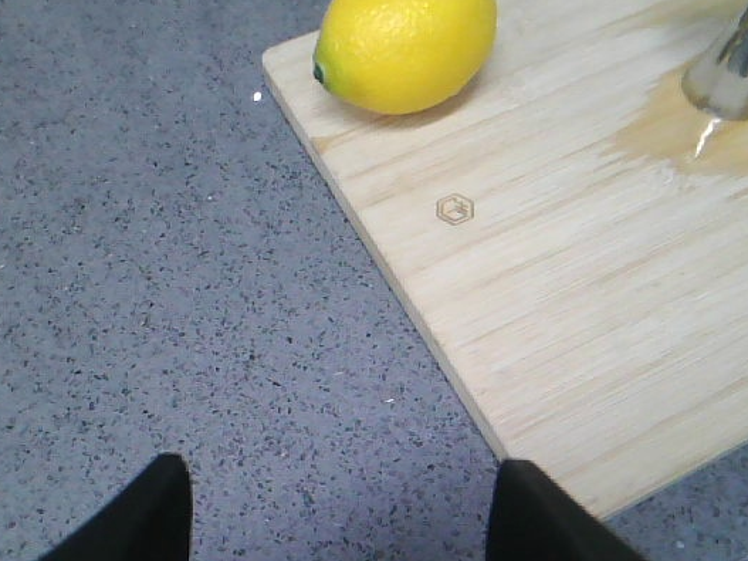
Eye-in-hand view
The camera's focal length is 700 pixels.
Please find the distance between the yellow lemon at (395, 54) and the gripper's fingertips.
Around 8.9 in
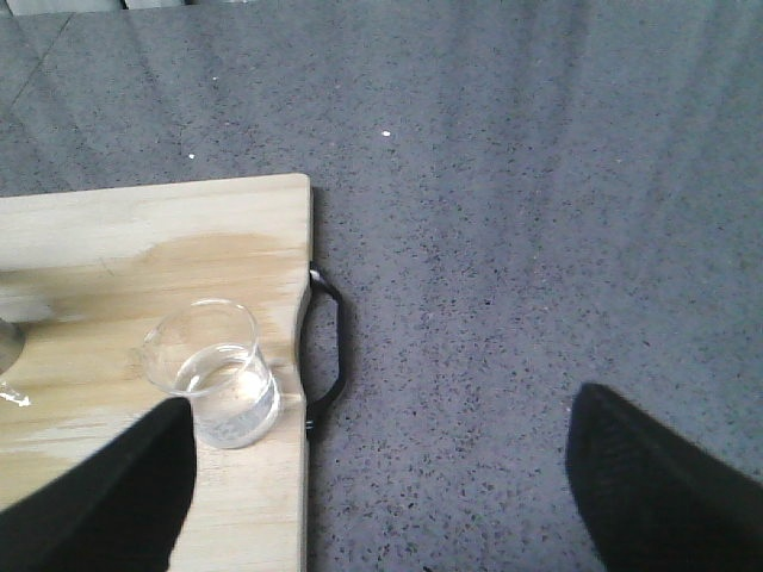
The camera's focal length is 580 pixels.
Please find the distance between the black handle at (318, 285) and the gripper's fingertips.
Around 9.4 in
